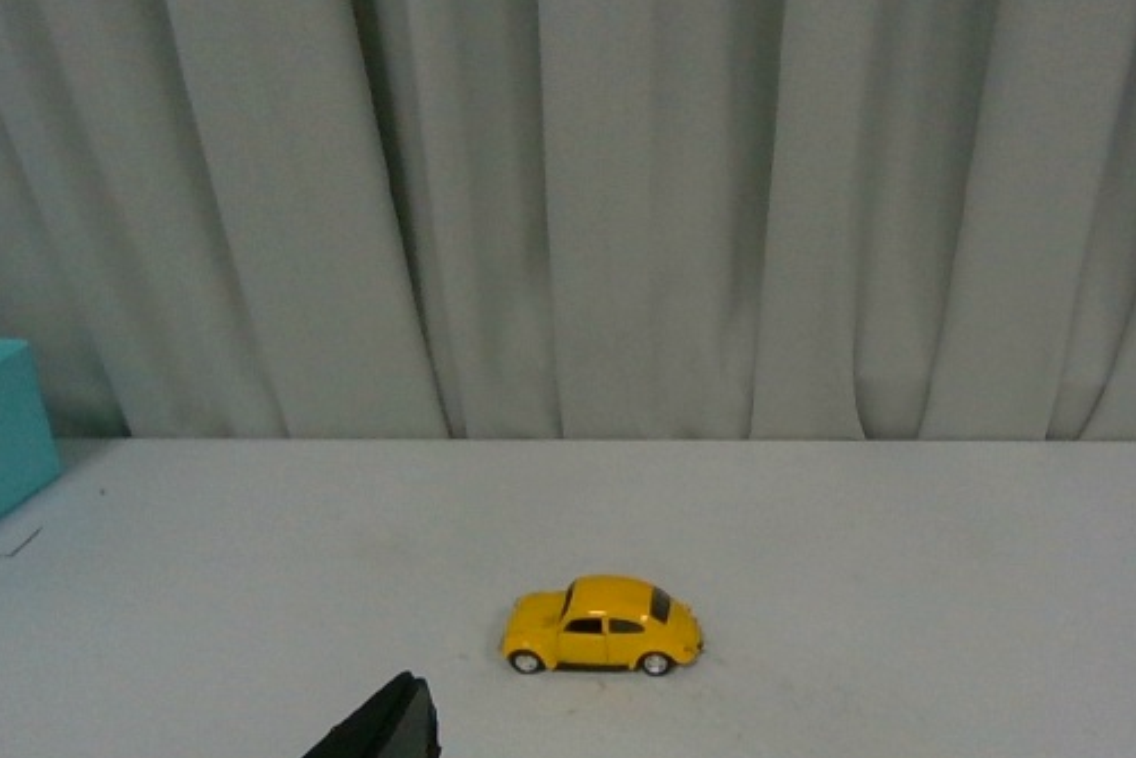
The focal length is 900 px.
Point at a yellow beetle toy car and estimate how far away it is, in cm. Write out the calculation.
Position in the image: (616, 623)
Edge pixels: (508, 623), (698, 626)
Span in the image = √((698 - 508)² + (626 - 623)²) = 190 px
Actual span ≈ 9.6 cm
Depth = focal length · actual span / span in the image = 900 · 9.6 / 190 = 45.5 cm
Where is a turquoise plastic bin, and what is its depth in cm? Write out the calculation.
Position in the image: (1, 365)
Edge pixels: (10, 340), (10, 510)
Span in the image = 510 - 340 = 170 px
Actual span ≈ 11.4 cm
Depth = focal length · actual span / span in the image = 900 · 11.4 / 170 = 60.4 cm
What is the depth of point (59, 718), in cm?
44.9
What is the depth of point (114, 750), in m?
0.431
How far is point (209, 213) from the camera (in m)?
0.596
